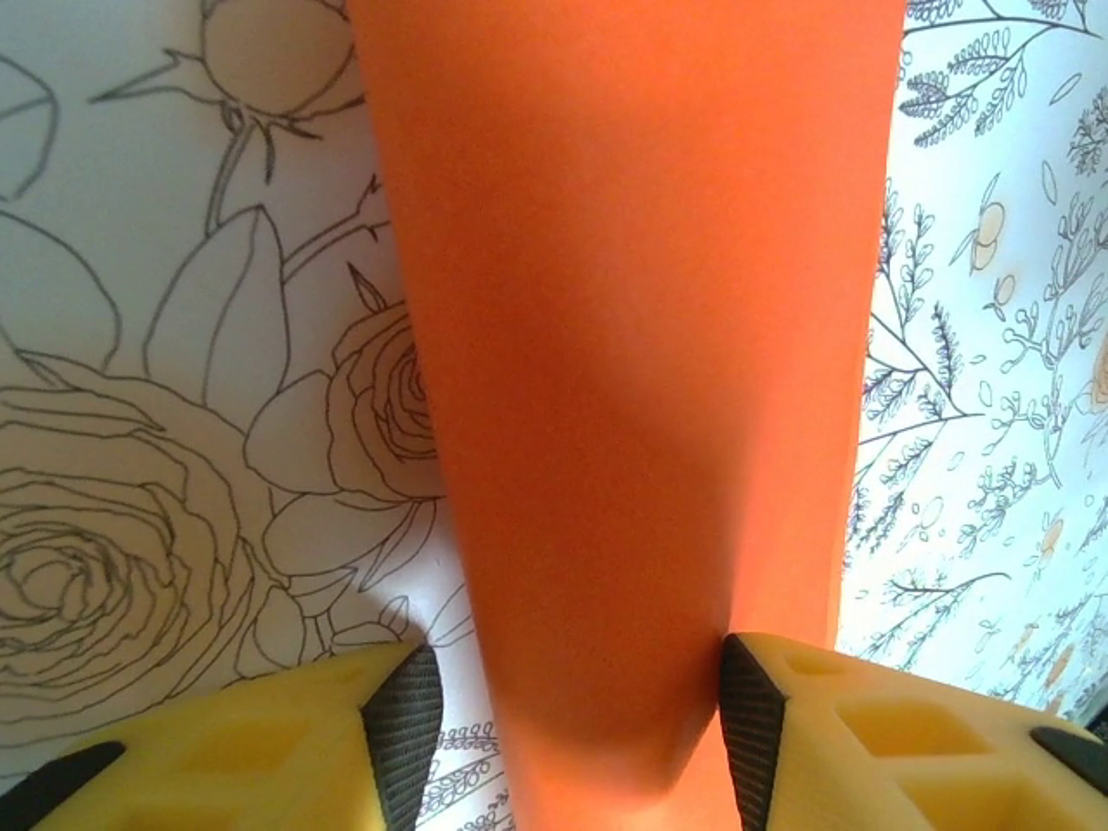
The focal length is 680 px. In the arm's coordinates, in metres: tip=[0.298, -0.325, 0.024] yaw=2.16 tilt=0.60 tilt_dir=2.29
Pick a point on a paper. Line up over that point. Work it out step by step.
Paper: at (622, 347)
Where the gripper would land: (572, 663)
Gap right in the image ≈ 0.007 m
Gap up in the image ≈ 0.045 m
Image right, in the arm's axes = (cos(yaw), sin(yaw)) = (cos(2.16), sin(2.16)) = (-0.556, 0.831)
Image up, in the arm's axes = (-sin(yaw), cos(yaw)) = (-0.831, -0.556)
Move = gap right · image right + gap up · image up = 0.007 · (-0.556, 0.831) + 0.045 · (-0.831, -0.556) = (-0.041, -0.019) m
Target = tip + move = (0.298, -0.325) + (-0.041, -0.019) = (0.257, -0.344) m
Length of the move = √((-0.041)² + (-0.019)²) = 0.045 m
Lined up already (within 0.02 m)? 0.045 ≥ 0.02, so no
